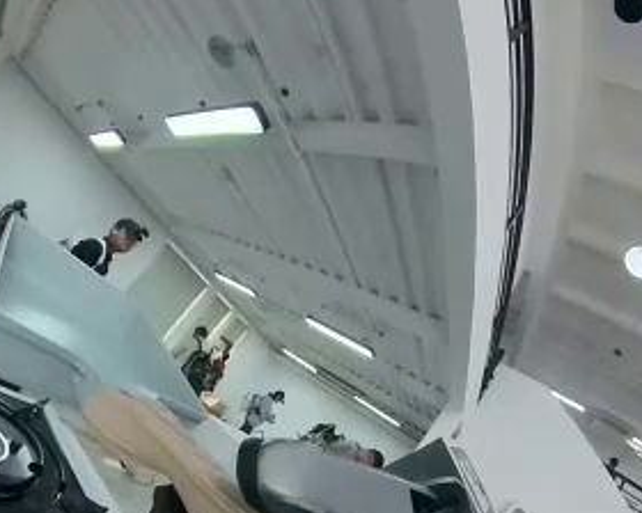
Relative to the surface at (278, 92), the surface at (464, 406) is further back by 5 feet.
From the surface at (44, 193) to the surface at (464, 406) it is 23 feet.
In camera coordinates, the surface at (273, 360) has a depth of 21 feet.
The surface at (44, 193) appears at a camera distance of 16 feet.
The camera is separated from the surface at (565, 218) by 15 feet.
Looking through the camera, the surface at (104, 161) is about 18 feet away.
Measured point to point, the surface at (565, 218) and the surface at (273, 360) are 18 feet apart.
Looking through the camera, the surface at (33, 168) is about 15 feet away.
